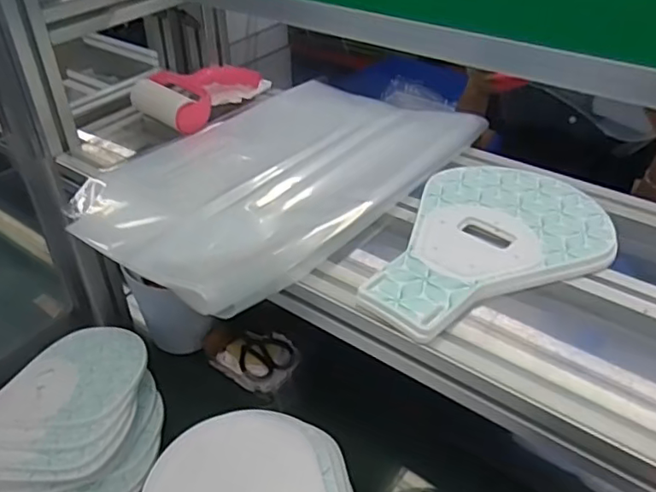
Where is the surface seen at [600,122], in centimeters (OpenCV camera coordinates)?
(40.8, -18.5, 90.2)

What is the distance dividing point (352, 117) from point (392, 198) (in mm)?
197

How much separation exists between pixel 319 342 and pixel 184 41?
477mm

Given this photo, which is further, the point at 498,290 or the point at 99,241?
the point at 99,241

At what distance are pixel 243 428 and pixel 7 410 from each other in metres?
0.315

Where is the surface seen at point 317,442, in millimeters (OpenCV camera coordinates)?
(-11, 197, 586)

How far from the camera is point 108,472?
2.161 ft

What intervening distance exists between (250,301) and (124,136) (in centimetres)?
37.3

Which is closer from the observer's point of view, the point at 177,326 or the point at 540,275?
the point at 540,275

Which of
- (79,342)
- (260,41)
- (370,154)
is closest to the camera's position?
(370,154)

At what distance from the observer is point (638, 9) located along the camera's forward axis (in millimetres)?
888

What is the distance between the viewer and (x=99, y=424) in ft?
2.172

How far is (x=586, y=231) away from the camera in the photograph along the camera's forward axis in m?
0.530

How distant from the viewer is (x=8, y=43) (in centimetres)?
58.0

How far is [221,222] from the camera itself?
0.568 metres

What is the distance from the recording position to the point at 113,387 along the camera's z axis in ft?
2.299

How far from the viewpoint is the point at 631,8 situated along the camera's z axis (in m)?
0.891

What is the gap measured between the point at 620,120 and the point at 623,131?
16 millimetres

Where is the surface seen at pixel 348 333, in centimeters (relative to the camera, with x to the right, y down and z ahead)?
(1.6, 7.2, 48.4)

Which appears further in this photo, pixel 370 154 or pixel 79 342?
pixel 79 342

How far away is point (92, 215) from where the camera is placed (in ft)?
1.931

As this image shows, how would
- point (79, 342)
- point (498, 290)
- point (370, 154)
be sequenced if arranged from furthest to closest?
point (79, 342)
point (370, 154)
point (498, 290)

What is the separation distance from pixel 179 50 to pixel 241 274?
1.613 feet
